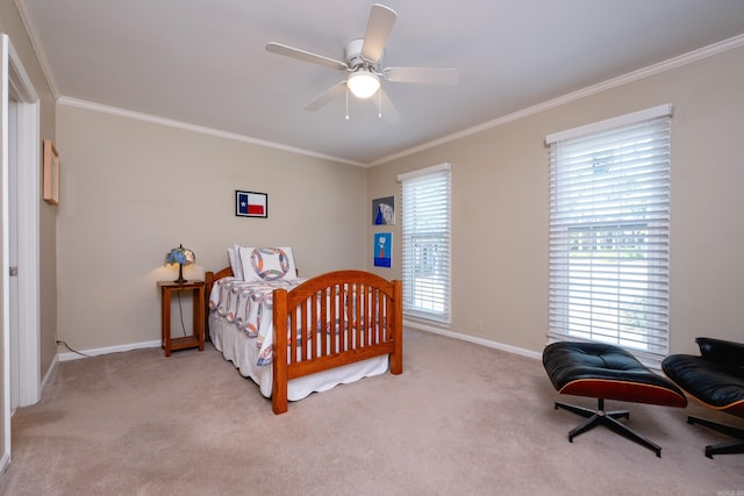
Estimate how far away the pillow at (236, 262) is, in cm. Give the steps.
Edge pixels: (234, 244), (238, 280)
Real span ≈ 39.7 cm
Span in pixels = √((238 − 234)² + (280 − 244)²) = 36 px
Focal length ≈ 330 px
Distance = focal length × real span / span in pixels = 330 × 39.7 / 36 = 363.9 cm
